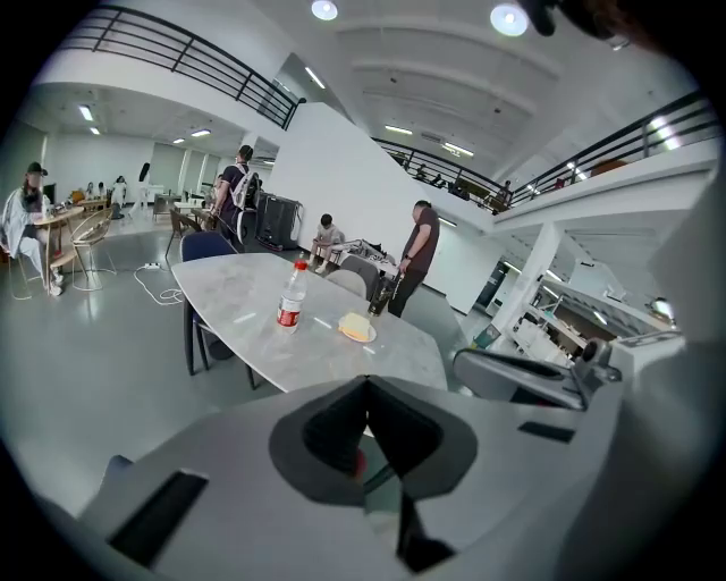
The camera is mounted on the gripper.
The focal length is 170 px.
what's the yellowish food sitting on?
It's on a small plate on the table.
How far is the spot at pixel column 514, row 276 from where the picture was taken (feet)? Tell me briefly.
Maybe 15.0 ft.
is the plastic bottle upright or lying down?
The bottle is standing upright.
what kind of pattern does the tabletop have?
grey marble-like veining
Check whether the spot at pixel column 504, row 264 lies at a greater depth than the bread at column 356, row 328.
yes
